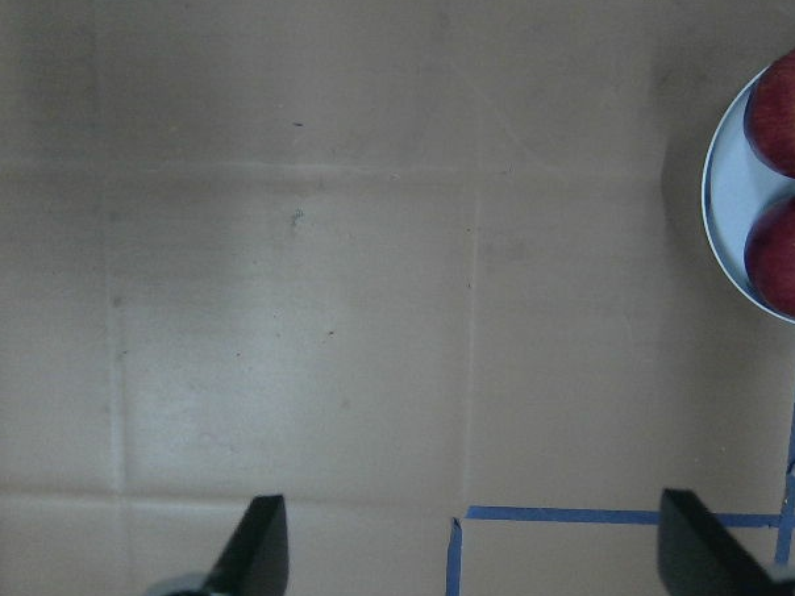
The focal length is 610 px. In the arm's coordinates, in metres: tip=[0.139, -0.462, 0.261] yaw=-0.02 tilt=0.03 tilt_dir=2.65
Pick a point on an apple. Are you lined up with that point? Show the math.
Apple: pixel (794, 108)
Spot straight below the gripper: (453, 342)
Offset right in the picture ≈ 0.184 m
Offset up in the picture ≈ 0.139 m
Picture right, in the arm's axes = (cos(yaw), sin(yaw)) = (cos(-0.02), sin(-0.02)) = (1.000, -0.020)
Picture up, in the arm's axes = (-sin(yaw), cos(yaw)) = (0.020, 1.000)
Move = offset right · picture right + offset up · picture up = 0.184 · (1.000, -0.020) + 0.139 · (0.020, 1.000) = (0.187, 0.135) m
Target = tip + move = (0.139, -0.462) + (0.187, 0.135) = (0.326, -0.327) m
Length of the move = √(0.187² + 0.135²) = 0.231 m
Lined up (within 0.02 m)? 0.231 ≥ 0.02, so no
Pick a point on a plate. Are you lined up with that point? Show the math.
Plate: pixel (739, 184)
Spot straight below the gripper: (453, 342)
Offset right in the picture ≈ 0.185 m
Offset up in the picture ≈ 0.103 m
Picture right, in the arm's axes = (cos(yaw), sin(yaw)) = (cos(-0.02), sin(-0.02)) = (1.000, -0.020)
Picture up, in the arm's axes = (-sin(yaw), cos(yaw)) = (0.020, 1.000)
Move = offset right · picture right + offset up · picture up = 0.185 · (1.000, -0.020) + 0.103 · (0.020, 1.000) = (0.187, 0.099) m
Target = tip + move = (0.139, -0.462) + (0.187, 0.099) = (0.326, -0.363) m
Length of the move = √(0.187² + 0.099²) = 0.212 m
Lined up (within 0.02 m)? 0.212 ≥ 0.02, so no
